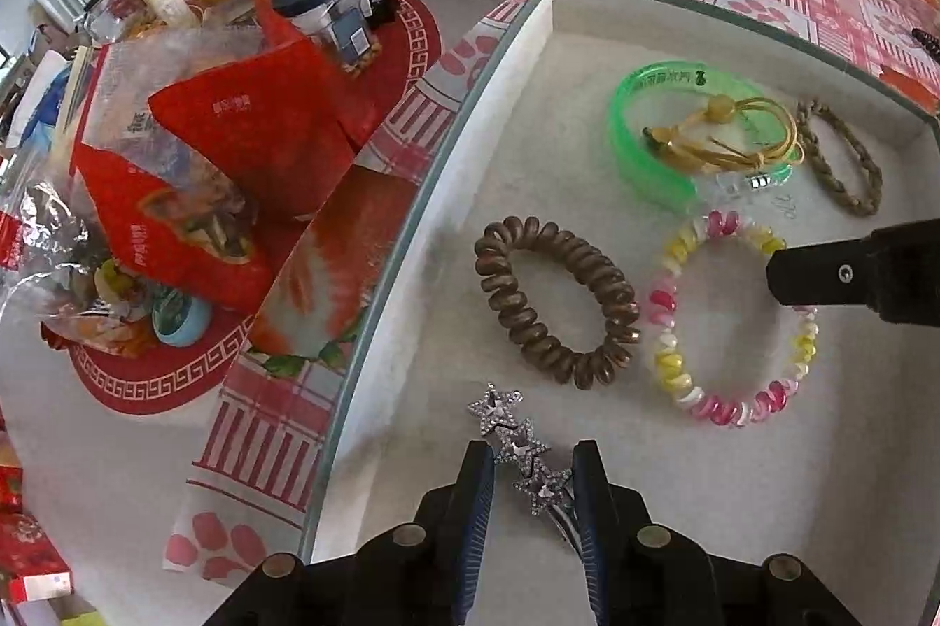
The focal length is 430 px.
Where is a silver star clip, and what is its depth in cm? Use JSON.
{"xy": [492, 409], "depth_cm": 13.0}
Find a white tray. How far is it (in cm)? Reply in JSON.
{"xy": [853, 482], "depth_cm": 12.1}
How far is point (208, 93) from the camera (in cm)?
21.0
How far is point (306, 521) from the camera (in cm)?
9.9
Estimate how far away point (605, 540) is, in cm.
8.1
